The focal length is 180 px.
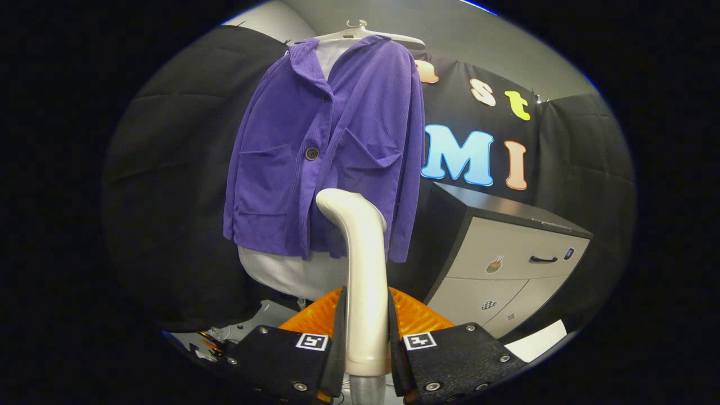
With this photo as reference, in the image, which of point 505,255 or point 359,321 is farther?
point 505,255

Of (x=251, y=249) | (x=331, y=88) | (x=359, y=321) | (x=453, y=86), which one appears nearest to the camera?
(x=359, y=321)

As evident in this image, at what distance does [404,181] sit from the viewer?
0.311 meters

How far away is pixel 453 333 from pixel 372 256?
0.266 ft

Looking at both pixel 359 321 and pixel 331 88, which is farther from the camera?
pixel 331 88

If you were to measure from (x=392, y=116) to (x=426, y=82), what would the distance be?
0.788 metres

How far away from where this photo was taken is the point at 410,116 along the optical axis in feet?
0.948

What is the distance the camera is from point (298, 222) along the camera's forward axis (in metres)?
0.285

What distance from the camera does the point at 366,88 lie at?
0.844 feet

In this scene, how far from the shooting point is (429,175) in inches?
30.85

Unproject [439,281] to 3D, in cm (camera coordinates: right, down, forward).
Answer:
(14.2, 16.0, 31.5)

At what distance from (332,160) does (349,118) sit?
0.083 meters

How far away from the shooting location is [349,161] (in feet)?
0.890

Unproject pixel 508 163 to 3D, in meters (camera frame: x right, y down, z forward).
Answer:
(0.720, -0.270, 0.700)

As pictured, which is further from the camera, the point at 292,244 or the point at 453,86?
the point at 453,86

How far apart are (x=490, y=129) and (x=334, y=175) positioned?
0.901m

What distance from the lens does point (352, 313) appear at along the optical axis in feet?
0.305

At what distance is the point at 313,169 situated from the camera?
0.264 meters

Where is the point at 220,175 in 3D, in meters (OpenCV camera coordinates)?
(-0.685, -0.187, 0.652)

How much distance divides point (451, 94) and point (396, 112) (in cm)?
76.8

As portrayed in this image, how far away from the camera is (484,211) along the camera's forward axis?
264mm

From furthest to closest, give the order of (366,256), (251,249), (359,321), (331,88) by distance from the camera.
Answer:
1. (251,249)
2. (331,88)
3. (366,256)
4. (359,321)

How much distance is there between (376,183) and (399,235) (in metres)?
0.118
